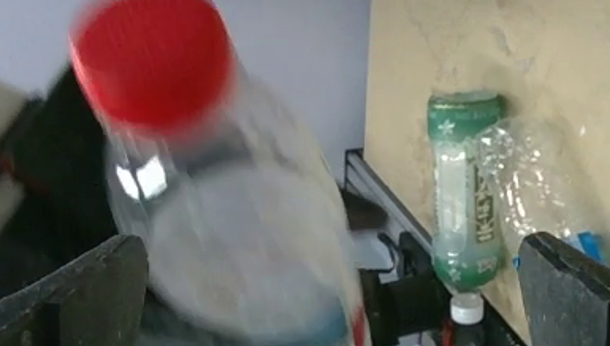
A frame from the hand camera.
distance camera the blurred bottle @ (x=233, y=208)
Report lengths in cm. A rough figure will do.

Roughly 18 cm.

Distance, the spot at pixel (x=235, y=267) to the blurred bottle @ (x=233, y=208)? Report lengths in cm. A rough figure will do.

About 2 cm, straight-line.

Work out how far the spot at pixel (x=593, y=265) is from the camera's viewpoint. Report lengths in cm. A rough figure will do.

12 cm from the camera.

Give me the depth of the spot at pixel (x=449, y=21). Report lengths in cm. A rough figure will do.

The camera is 68 cm from the spot at pixel (x=449, y=21).

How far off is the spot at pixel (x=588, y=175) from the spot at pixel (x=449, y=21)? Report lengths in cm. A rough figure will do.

Approximately 24 cm.

